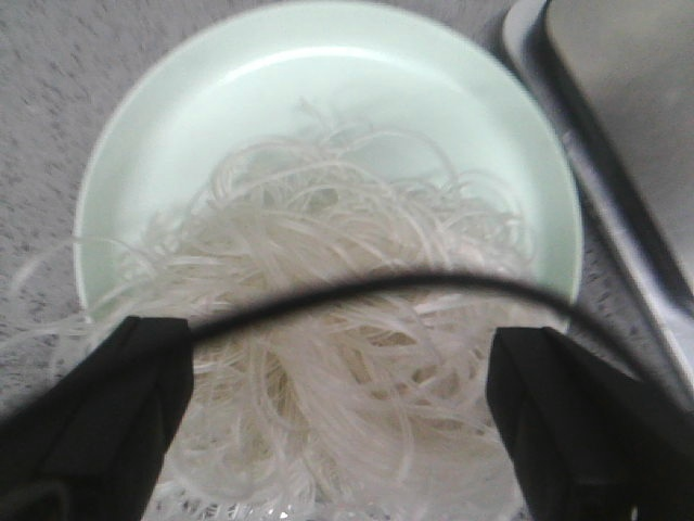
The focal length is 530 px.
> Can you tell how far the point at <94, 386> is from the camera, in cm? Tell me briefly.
The point at <94, 386> is at a depth of 8.3 cm.
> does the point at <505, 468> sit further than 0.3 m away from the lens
Nope
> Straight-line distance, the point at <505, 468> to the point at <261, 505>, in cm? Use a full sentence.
The direct distance between the point at <505, 468> and the point at <261, 505> works out to 8.2 cm.
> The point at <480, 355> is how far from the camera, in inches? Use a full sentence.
From the lens, the point at <480, 355> is about 7.3 in away.
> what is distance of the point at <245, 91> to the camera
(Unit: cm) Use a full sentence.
Seen from the camera, the point at <245, 91> lies at a depth of 22.5 cm.
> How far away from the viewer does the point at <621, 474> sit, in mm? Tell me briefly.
The point at <621, 474> is at a depth of 70 mm.
